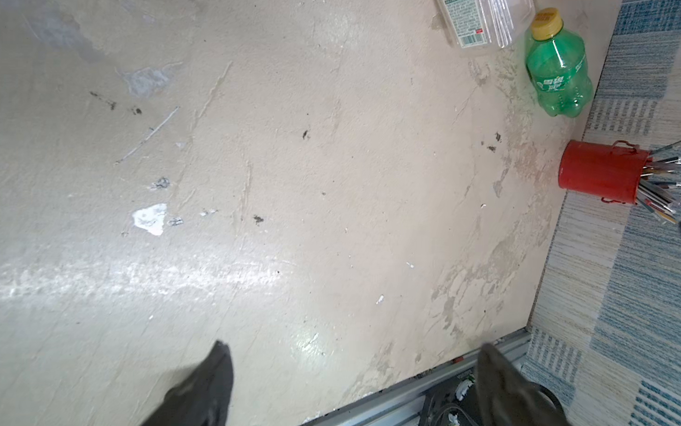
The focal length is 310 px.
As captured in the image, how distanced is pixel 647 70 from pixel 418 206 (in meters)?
0.652

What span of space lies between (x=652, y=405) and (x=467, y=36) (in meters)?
0.713

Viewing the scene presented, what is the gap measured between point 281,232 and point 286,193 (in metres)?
0.028

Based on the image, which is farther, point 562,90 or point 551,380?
point 551,380

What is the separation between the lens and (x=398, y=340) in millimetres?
375

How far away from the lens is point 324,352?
0.985 ft

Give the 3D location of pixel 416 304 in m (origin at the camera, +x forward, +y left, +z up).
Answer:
(0.376, -0.090, -0.099)

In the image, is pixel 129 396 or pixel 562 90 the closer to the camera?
pixel 129 396

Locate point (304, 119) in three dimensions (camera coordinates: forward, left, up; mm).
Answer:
(219, 26, 63)

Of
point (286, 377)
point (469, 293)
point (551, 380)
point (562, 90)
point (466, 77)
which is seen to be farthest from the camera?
point (551, 380)

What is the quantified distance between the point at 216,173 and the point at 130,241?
56 mm

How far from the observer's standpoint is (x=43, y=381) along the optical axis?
0.175m

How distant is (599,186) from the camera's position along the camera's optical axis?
526 mm

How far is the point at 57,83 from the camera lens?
0.141 meters

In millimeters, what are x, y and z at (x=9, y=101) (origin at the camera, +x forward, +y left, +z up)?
(134, 141, 45)

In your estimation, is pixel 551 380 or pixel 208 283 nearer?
pixel 208 283

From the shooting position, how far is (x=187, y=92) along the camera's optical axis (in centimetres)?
17.2

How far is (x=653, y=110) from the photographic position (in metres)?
0.571

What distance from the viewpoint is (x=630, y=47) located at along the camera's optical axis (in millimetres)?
601

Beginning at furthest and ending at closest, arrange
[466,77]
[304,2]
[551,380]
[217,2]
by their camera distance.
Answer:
[551,380] → [466,77] → [304,2] → [217,2]

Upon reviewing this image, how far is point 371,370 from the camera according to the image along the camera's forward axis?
1.167 feet

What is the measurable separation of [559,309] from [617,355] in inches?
4.36

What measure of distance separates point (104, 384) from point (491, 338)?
0.559m
